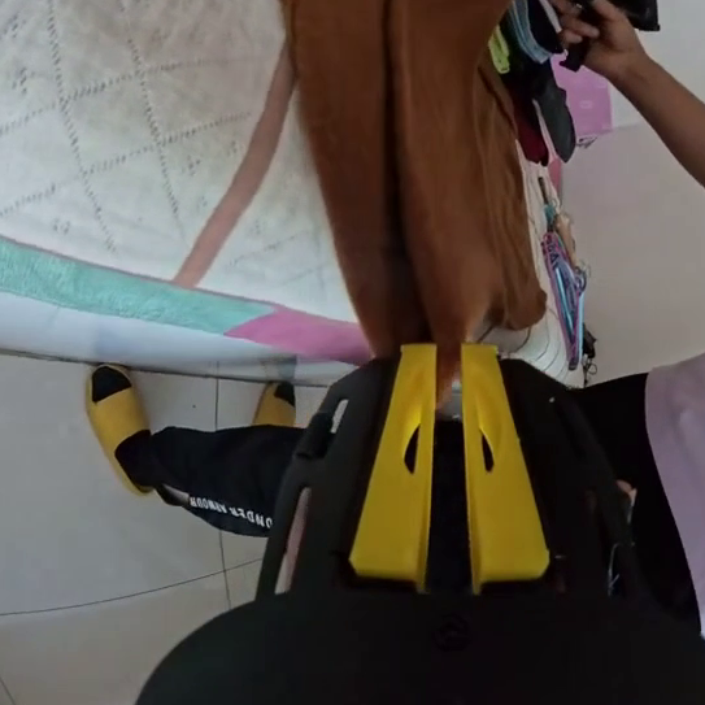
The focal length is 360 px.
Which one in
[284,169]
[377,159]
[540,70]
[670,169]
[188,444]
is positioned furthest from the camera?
[670,169]

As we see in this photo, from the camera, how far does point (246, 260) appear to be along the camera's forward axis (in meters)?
0.21

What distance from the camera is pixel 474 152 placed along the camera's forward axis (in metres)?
0.40

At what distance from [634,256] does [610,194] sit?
1.662 feet

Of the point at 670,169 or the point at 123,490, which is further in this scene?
the point at 670,169

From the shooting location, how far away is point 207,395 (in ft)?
3.23

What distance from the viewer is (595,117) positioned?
1.84m

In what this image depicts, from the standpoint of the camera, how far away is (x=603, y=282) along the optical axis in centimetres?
197.5

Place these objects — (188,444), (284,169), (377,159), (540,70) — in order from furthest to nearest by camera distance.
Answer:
1. (540,70)
2. (188,444)
3. (377,159)
4. (284,169)

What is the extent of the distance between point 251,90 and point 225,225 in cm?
7.1

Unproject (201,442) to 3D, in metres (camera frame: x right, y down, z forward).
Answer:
(-0.246, 0.140, 0.564)

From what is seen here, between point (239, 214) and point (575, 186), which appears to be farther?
point (575, 186)

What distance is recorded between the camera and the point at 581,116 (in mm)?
1851

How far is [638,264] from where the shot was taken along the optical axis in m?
1.82

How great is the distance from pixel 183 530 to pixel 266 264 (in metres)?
1.01

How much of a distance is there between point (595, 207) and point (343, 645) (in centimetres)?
280.0

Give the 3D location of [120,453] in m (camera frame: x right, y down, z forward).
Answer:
(-0.554, 0.227, 0.764)

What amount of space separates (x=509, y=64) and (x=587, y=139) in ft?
6.59

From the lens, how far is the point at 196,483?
0.53 metres

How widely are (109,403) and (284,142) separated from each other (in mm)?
773

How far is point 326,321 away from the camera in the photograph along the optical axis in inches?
11.01

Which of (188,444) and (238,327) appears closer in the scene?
(238,327)

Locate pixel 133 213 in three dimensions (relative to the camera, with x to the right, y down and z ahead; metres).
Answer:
(-0.103, -0.061, 0.148)
